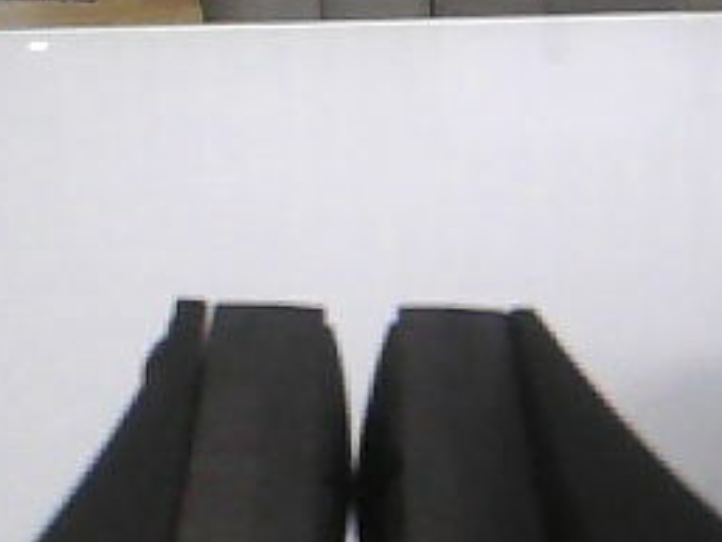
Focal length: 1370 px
1. which one closer to camera, point [720, 226] or point [537, 122]?
Point [720, 226].
2. Looking from the camera, how much further away is point [425, 46] than point [158, 307]?
0.293 m.
3. So how far away from us is point [316, 80] in this picture?
0.804 m.
